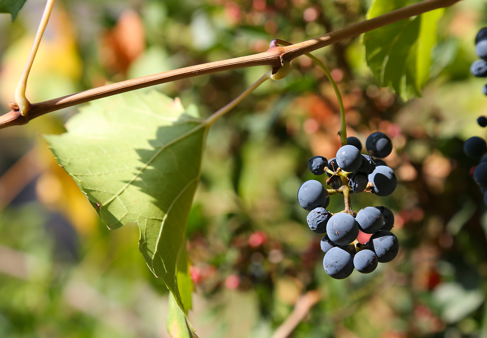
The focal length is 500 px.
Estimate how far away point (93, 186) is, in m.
0.192
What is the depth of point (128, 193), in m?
0.199
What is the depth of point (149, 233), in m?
0.193
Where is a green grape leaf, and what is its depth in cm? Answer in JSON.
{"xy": [139, 173], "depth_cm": 20.5}
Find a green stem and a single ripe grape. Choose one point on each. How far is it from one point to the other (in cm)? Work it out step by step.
Green stem: at (334, 85), depth ≈ 19.0 cm
Single ripe grape: at (342, 229), depth ≈ 16.3 cm
Gap in the image plane ≈ 5.1 cm
Depth gap = 19.0 - 16.3 = 2.7 cm
Straight-line distance = √(gap in the image plane² + depth gap²) = √(5.1² + 2.7²) = 5.8 cm
